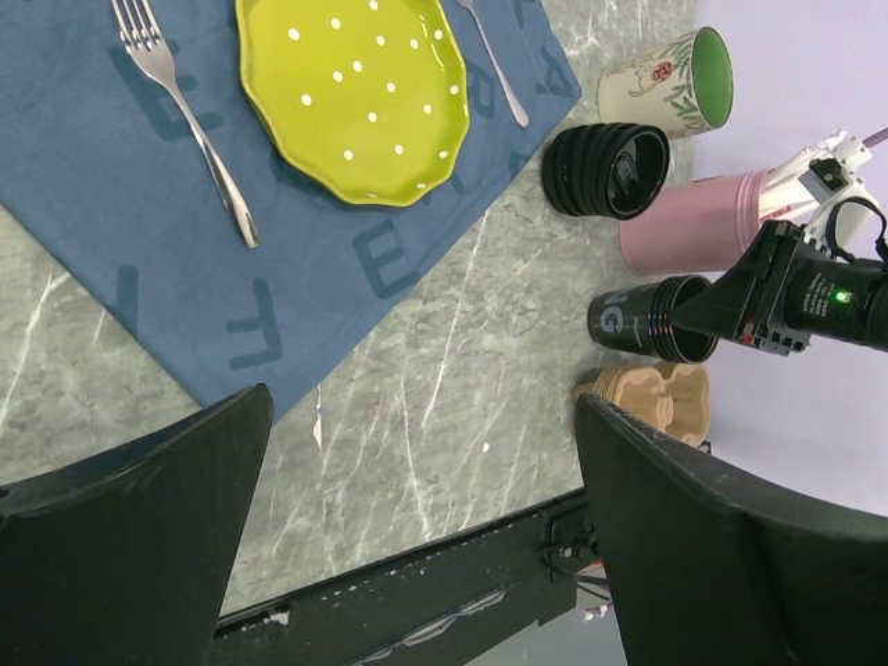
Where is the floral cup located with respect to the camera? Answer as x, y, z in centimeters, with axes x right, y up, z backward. [23.3, 26.5, -55.8]
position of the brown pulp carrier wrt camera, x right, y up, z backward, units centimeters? [23.6, -6.3, -60.4]
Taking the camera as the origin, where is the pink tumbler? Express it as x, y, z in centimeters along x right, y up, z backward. [27.9, 11.8, -59.4]
